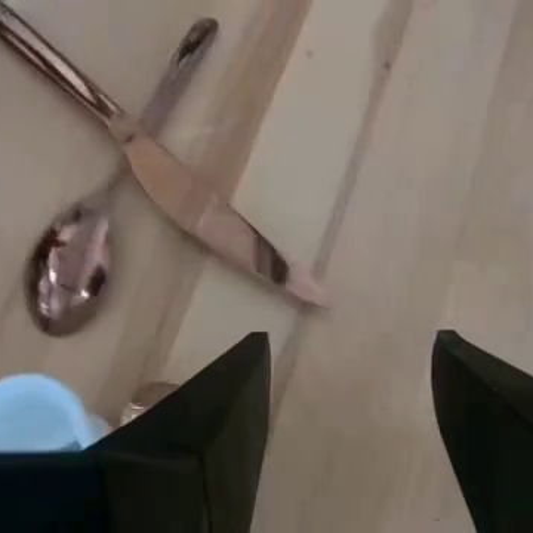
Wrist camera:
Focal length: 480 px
**Question:** Cutting away the image from the top down, is the knife at (156, 171) gone before the spoon at (76, 264)?
(A) no
(B) yes
**Answer:** (B)

**Question:** Putting the spoon at (76, 264) and the knife at (156, 171) in a lunchbox without changing their sideways order in the image, on which side does the knife at (156, 171) end up: left or right?
(A) left
(B) right
**Answer:** (B)

**Question:** Which way, right or left, should a helper shove the spoon at (76, 264), as seen by the camera, so the gap between it and the gripper grows?
(A) left
(B) right
**Answer:** (A)

